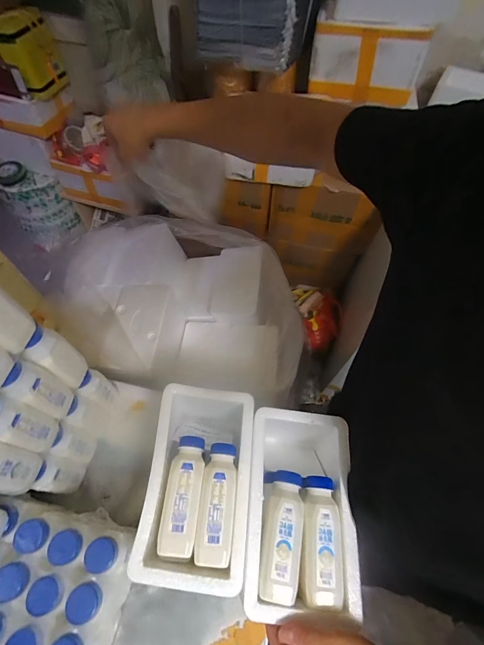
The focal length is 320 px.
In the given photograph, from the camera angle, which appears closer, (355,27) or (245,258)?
(355,27)

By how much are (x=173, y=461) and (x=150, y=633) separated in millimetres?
277

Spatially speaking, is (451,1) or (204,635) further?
(451,1)

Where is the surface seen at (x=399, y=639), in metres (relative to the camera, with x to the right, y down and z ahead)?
(0.486, 0.976, 0.980)

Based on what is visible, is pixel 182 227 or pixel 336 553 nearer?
pixel 336 553

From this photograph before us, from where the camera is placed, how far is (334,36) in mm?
771

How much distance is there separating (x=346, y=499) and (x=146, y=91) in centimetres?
121.8

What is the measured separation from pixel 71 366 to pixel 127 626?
16.24 inches

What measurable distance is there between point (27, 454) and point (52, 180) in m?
1.316

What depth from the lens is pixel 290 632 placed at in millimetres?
368

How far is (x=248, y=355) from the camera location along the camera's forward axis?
94.2cm

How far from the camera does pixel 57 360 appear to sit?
45.0 centimetres

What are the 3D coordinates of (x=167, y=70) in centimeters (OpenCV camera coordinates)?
(-25.7, -87.0, 109.7)

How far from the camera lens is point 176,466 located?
1.523ft

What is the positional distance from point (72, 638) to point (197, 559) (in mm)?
164

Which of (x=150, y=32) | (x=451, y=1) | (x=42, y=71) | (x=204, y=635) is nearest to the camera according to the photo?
(x=204, y=635)

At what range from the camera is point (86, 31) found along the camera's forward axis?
1003 millimetres

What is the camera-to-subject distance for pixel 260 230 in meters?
1.174

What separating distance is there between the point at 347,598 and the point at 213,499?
20.4 centimetres

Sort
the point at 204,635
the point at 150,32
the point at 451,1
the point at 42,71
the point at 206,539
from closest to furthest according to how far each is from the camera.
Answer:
1. the point at 206,539
2. the point at 204,635
3. the point at 451,1
4. the point at 150,32
5. the point at 42,71

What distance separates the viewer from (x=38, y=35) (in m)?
0.976

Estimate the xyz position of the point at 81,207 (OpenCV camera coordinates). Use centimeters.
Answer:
(-75.7, -54.4, 150.4)

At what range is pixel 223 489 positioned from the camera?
0.447m
